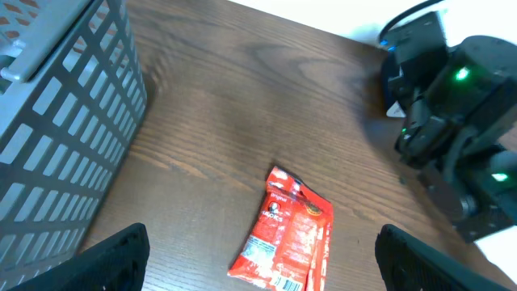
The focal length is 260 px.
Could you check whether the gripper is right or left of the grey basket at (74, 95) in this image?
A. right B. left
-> A
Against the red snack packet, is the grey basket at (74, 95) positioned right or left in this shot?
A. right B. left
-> B
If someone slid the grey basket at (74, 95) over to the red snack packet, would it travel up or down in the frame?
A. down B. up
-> A
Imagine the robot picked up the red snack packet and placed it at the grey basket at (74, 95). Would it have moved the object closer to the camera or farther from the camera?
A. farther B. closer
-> B
